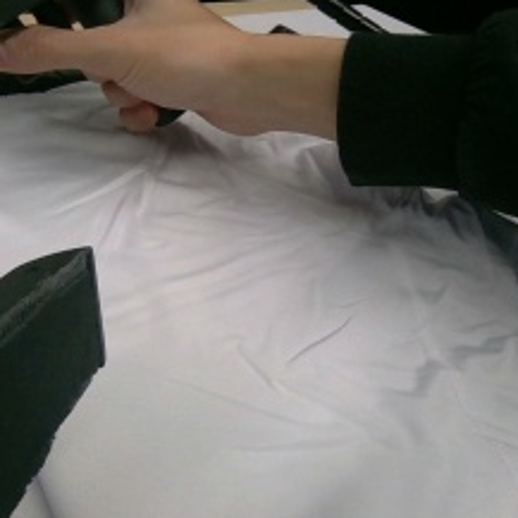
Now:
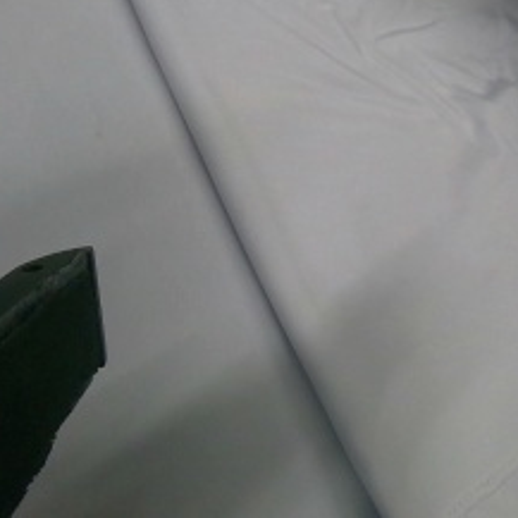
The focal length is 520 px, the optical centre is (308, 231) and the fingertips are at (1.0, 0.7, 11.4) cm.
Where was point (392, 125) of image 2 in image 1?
[317, 469]
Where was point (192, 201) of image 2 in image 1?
out of view
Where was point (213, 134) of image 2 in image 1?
out of view
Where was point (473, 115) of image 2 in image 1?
[407, 421]
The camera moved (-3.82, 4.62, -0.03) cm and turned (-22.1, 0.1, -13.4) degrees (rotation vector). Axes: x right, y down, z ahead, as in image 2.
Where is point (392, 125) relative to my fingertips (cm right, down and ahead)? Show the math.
In image 1: (317, 469)
Lens distortion: small
With the camera's turn undone = (317, 469) rotated by (22.1, -0.1, 13.4) degrees = (287, 251)
Disparity in y = 251 - 125 = 126 px
Pixels from centre = 251 - 231 = 20 px
Depth = (focal length * move down - pixels from centre * move ahead) / disparity = (520 * 4.62 - 20 * (-0.03)) / 126 = (2402.4 - (-0.6)) / 126 = 2403 / 126 = 19.1 cm
Right of the camera = (x - centre x) * depth / focal length = (392 - 308) * 19.1 / 520 = 3.1 cm
Down from the camera = (y - centre y) * depth / focal length = (125 - 231) * 19.1 / 520 = -3.9 cm
From the fingertips = (right, down, depth) - fingertips = (3.1, -3.9, 19.1) - (1.0, 0.7, 11.4) = (2.1, -4.6, 7.7) cm
Would the fingertips close on that exact spot? no
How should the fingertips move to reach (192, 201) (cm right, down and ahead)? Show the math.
In image 1: out of view, so can't triangulate
Depth ≈ 14.6 cm
Right of the camera = (x - centre x) * depth / focal length = (192 - 308) * 14.6 / 520 = -3.3 cm
Down from the camera = (y - centre y) * depth / focal length = (201 - 231) * 14.6 / 520 = -0.8 cm
From the fingertips = (right, down, depth) - fingertips = (-3.3, -0.8, 14.6) - (1.0, 0.7, 11.4) = (-4.3, -1.5, 3.2) cm
Would the fingertips close on that exact spot? no
